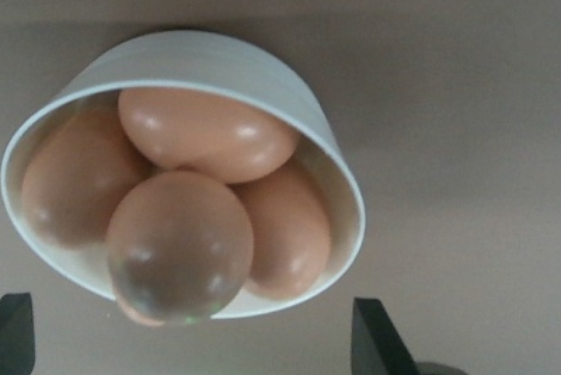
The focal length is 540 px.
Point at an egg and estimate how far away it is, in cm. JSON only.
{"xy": [209, 134], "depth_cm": 15.8}
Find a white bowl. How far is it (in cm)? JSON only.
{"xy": [178, 59], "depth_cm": 16.0}
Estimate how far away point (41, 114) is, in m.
0.161
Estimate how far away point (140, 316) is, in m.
0.170
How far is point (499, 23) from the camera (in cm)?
17.5
